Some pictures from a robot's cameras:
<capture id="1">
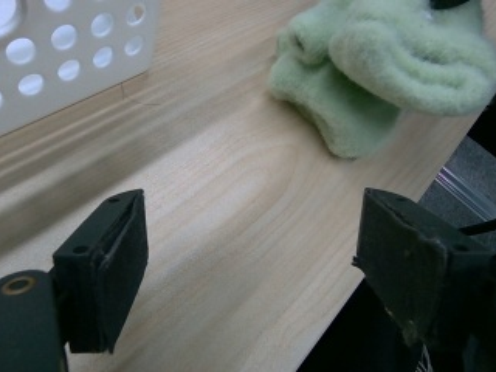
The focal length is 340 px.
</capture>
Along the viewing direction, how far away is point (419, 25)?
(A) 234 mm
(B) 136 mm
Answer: B
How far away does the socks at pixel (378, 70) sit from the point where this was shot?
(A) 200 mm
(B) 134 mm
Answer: B
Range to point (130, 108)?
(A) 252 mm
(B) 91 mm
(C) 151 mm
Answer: C
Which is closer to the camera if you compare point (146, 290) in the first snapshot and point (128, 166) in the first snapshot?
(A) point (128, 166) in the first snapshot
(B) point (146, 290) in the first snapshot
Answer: B
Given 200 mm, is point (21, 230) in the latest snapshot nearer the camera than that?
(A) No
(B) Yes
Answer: B
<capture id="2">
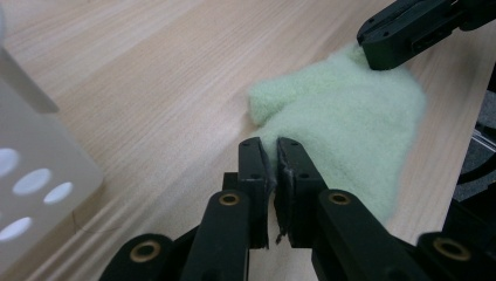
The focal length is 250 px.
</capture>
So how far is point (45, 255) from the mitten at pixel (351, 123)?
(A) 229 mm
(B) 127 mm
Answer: B
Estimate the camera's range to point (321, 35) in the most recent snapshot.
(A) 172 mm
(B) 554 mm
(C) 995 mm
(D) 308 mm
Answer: A
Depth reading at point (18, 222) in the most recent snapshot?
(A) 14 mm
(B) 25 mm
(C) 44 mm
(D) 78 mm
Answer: D
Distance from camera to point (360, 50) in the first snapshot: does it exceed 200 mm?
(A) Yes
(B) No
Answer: B
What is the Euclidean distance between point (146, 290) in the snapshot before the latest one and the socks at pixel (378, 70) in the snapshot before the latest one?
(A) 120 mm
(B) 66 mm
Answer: A
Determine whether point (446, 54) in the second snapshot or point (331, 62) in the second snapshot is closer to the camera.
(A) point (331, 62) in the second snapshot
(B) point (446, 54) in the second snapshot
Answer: A
